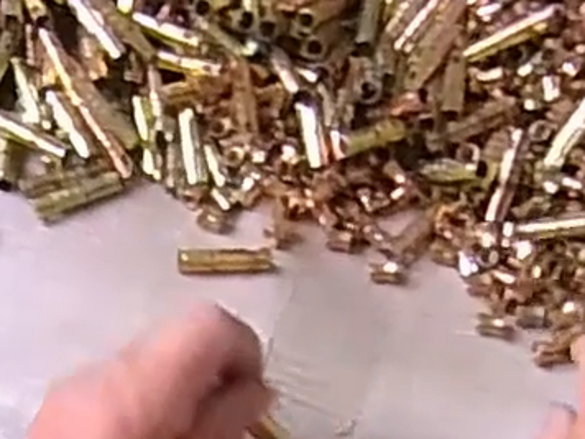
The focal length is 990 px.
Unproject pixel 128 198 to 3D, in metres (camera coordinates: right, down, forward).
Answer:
(-0.072, -0.009, 0.430)

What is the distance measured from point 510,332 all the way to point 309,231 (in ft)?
0.302

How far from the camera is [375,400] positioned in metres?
0.390

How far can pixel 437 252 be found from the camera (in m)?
0.422

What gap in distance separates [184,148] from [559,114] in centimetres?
15.9

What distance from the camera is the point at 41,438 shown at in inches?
11.93

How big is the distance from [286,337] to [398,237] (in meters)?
0.066

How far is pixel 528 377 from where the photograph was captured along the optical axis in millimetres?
399

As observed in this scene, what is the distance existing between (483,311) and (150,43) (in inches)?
7.37

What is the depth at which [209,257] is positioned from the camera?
40.5 centimetres

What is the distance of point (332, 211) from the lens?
42.8 cm

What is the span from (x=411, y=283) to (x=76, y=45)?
0.185 metres

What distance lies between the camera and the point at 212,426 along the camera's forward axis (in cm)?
31.2

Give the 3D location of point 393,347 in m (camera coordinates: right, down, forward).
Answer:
(0.040, 0.052, 0.404)

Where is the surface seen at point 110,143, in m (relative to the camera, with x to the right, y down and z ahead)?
(-0.080, -0.033, 0.433)

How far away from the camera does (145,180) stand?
1.425ft

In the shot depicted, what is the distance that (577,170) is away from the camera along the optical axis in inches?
16.55
